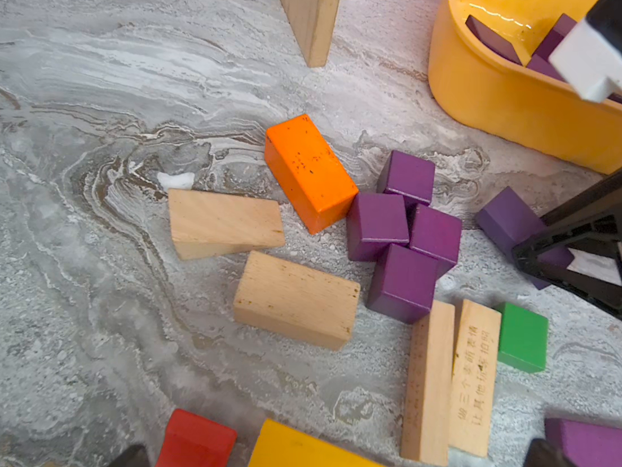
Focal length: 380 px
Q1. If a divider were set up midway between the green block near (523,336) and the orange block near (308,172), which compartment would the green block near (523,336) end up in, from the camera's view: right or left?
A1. right

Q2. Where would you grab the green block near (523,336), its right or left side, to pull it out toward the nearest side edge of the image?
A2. right

